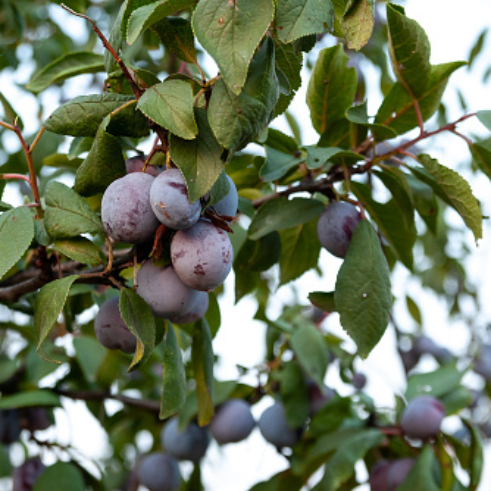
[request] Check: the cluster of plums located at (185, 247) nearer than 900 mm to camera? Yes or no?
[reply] yes
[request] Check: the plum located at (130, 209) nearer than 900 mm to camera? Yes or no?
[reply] yes
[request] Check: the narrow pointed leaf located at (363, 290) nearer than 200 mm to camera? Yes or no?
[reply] no
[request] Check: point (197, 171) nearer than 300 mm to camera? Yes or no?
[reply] no
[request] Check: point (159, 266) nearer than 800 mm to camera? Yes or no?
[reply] yes
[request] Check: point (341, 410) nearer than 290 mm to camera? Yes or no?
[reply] no
